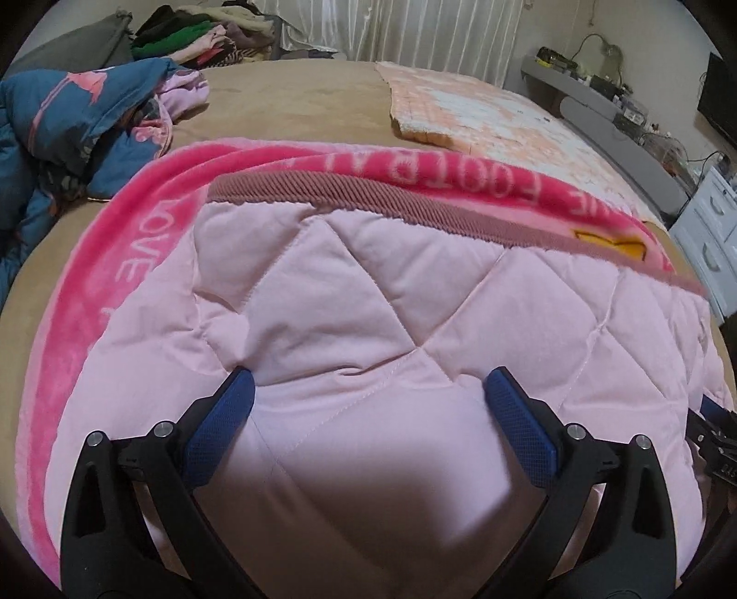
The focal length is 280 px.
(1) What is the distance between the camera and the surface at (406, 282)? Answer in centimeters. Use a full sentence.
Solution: The estimated depth of the surface at (406, 282) from the camera is 11.8 centimeters.
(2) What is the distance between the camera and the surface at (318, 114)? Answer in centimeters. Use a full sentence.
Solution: The estimated depth of the surface at (318, 114) from the camera is 45.2 centimeters.
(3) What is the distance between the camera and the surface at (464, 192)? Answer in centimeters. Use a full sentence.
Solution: The estimated depth of the surface at (464, 192) from the camera is 29.2 centimeters.
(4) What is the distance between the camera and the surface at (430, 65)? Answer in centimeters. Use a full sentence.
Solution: The estimated depth of the surface at (430, 65) from the camera is 168.7 centimeters.
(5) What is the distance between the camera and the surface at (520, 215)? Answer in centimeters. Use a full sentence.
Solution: The estimated depth of the surface at (520, 215) from the camera is 29.0 centimeters.
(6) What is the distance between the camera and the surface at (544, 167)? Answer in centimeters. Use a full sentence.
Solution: The estimated depth of the surface at (544, 167) from the camera is 41.5 centimeters.
